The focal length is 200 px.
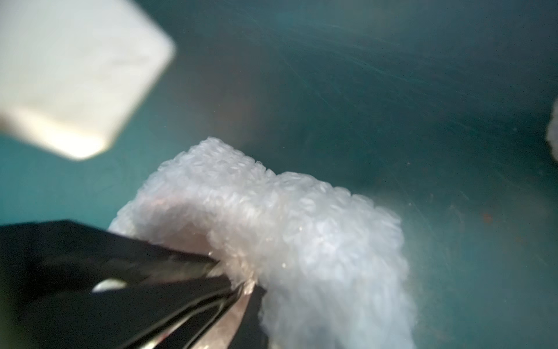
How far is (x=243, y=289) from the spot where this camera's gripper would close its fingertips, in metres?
0.019

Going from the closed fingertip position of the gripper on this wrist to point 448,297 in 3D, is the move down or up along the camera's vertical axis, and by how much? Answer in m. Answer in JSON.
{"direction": "down", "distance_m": 0.030}

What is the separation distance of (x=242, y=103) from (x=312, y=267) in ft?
0.419

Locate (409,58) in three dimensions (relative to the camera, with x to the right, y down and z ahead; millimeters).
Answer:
(85, -67, 127)

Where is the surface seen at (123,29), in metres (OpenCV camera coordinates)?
(-0.150, -0.126, 0.190)

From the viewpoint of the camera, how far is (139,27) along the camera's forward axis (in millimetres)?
184

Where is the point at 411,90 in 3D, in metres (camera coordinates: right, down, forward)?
(0.087, -0.048, 0.128)

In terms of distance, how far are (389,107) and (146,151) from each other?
0.708ft

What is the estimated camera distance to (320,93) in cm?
14.4

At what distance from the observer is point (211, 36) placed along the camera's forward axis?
0.164 meters

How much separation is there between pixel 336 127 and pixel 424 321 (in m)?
0.142

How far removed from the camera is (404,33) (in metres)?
0.127

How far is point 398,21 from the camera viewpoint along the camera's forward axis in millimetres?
127

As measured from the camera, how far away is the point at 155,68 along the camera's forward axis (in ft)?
0.596

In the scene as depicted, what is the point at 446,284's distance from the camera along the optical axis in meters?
0.132

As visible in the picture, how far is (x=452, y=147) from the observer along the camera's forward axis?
124 mm

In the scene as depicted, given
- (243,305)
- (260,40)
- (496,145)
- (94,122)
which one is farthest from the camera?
(94,122)

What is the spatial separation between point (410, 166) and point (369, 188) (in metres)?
0.029

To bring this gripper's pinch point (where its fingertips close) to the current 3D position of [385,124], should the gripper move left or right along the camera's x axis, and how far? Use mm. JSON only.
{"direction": "right", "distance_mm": 73}

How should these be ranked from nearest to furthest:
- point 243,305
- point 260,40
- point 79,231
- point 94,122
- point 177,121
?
point 79,231
point 243,305
point 260,40
point 177,121
point 94,122

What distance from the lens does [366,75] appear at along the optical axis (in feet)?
0.442

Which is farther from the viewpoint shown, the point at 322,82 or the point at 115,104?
the point at 115,104

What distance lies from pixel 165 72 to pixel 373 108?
180 millimetres

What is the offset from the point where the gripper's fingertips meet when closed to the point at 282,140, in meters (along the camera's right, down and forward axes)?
(0.003, -0.071, 0.059)

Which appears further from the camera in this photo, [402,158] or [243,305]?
[402,158]

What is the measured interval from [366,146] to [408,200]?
1.73 inches

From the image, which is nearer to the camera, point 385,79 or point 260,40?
point 385,79
